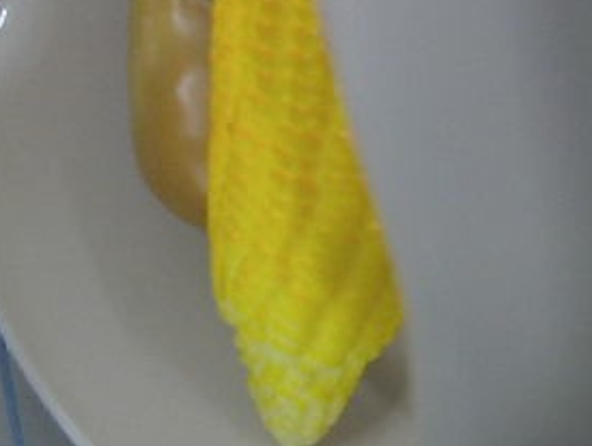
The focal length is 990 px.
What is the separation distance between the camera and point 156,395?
20.5 cm

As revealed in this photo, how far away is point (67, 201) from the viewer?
0.216 meters

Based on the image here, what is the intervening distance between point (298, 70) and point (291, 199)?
0.021m

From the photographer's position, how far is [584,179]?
0.109 m

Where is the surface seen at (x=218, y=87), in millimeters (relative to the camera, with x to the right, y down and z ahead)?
(-12, -22, 163)

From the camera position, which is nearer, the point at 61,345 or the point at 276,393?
the point at 276,393

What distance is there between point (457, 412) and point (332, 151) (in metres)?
0.050

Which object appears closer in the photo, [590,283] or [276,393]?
[590,283]

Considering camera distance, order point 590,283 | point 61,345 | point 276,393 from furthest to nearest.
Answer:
point 61,345
point 276,393
point 590,283

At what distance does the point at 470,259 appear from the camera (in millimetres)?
115

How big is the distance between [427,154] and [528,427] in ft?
0.111

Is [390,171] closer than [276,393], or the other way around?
[390,171]

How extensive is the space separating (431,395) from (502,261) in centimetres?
2.0

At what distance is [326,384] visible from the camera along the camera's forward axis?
0.181 m

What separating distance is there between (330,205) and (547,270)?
0.166ft

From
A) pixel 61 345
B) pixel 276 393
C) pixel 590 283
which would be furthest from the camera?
pixel 61 345

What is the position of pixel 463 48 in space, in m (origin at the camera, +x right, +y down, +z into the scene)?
(0.018, -0.019, 0.108)

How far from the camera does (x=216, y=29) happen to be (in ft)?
0.528

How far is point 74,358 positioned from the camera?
205 mm

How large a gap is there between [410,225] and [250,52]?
46 millimetres

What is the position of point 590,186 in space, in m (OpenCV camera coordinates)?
(0.033, -0.004, 0.109)

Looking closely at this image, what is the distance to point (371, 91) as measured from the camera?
117 mm

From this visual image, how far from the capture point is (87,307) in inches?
8.27
